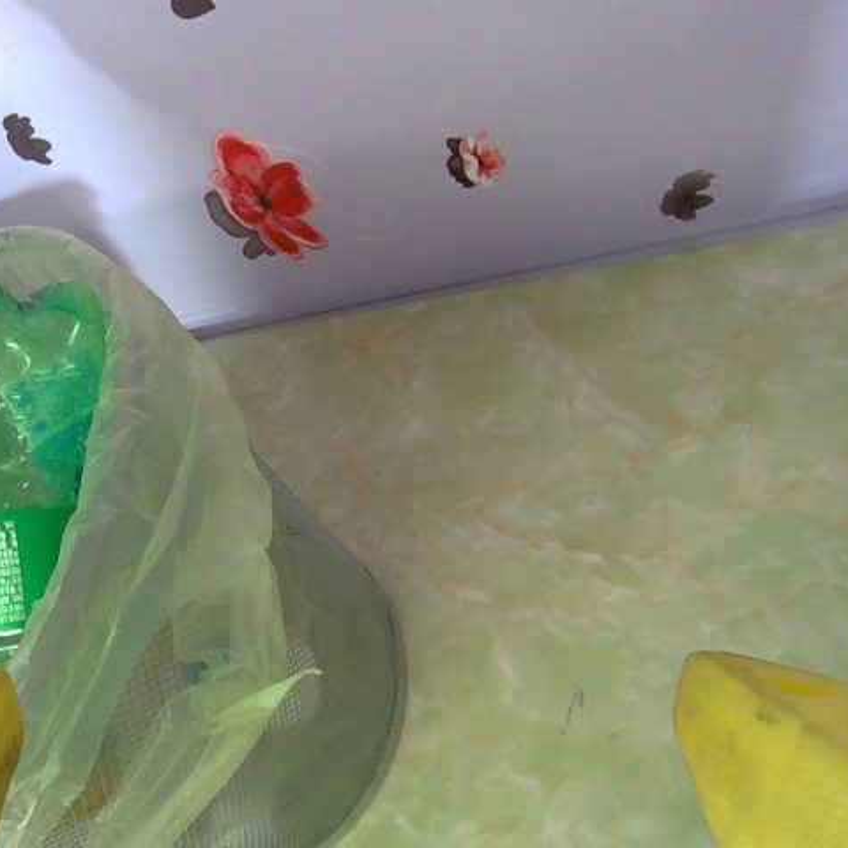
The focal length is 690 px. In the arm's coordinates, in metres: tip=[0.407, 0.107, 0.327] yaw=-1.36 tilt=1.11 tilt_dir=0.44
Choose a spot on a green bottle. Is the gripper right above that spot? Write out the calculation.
Green bottle: pixel (4, 444)
Spot straight below the gripper: (626, 846)
Offset right in the picture: about -0.115 m
Offset up in the picture: about 0.088 m
Picture right, in the arm's axes = (cos(yaw), sin(yaw)) = (cos(-1.36), sin(-1.36)) = (0.209, -0.978)
Picture up, in the arm's axes = (-sin(yaw), cos(yaw)) = (0.978, 0.209)
Move = offset right * picture right + offset up * picture up = -0.115 * (0.209, -0.978) + 0.088 * (0.978, 0.209) = (0.062, 0.131) m
Target = tip + move = (0.407, 0.107) + (0.062, 0.131) = (0.469, 0.238) m
Distance to move = sqrt(0.062^2 + 0.131^2) = 0.145 m
Lined up (within 0.02 m)? 0.145 >= 0.02, so no
